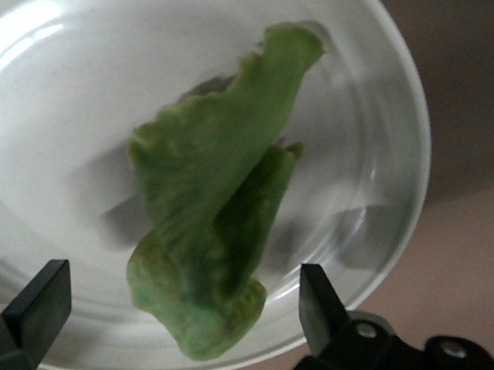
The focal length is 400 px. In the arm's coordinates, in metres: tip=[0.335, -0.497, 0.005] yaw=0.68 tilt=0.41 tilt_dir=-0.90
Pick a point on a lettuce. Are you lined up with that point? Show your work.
Lettuce: pixel (213, 205)
Where the gripper would land: (185, 283)
Offset right in the picture ≈ 0.012 m
Offset up in the picture ≈ 0.060 m
Picture right, in the arm's axes = (cos(yaw), sin(yaw)) = (cos(0.68), sin(0.68)) = (0.778, 0.629)
Picture up, in the arm's axes = (-sin(yaw), cos(yaw)) = (-0.629, 0.778)
Move = offset right * picture right + offset up * picture up = 0.012 * (0.778, 0.629) + 0.060 * (-0.629, 0.778) = (-0.028, 0.054) m
New position = tip + move = (0.335, -0.497) + (-0.028, 0.054) = (0.307, -0.443) m
Length of the move = sqrt((-0.028)^2 + 0.054^2) = 0.061 m
Lined up (within 0.02 m)? 0.061 >= 0.02, so no
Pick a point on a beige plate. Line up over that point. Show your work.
Beige plate: pixel (2, 86)
Where the gripper would land: (185, 283)
Offset right in the picture ≈ -0.057 m
Offset up in the picture ≈ 0.086 m
Picture right, in the arm's axes = (cos(yaw), sin(yaw)) = (cos(0.68), sin(0.68)) = (0.778, 0.629)
Picture up, in the arm's axes = (-sin(yaw), cos(yaw)) = (-0.629, 0.778)
Move = offset right * picture right + offset up * picture up = -0.057 * (0.778, 0.629) + 0.086 * (-0.629, 0.778) = (-0.098, 0.031) m
New position = tip + move = (0.335, -0.497) + (-0.098, 0.031) = (0.237, -0.466) m
Length of the move = sqrt((-0.098)^2 + 0.031^2) = 0.103 m
Already lined up (within 0.02 m)? 0.103 >= 0.02, so no
